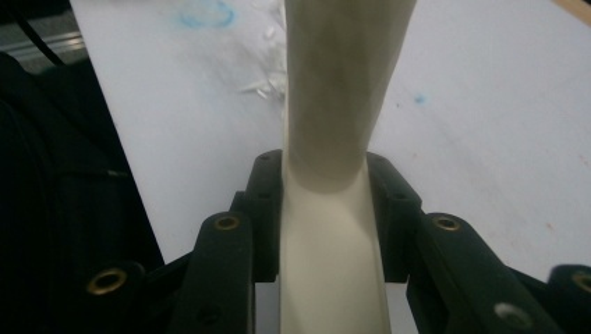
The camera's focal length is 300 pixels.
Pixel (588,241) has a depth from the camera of 209 millimetres.
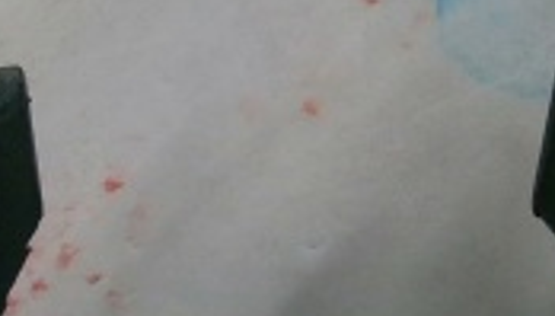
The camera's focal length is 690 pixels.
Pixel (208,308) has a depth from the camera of 130 millimetres.
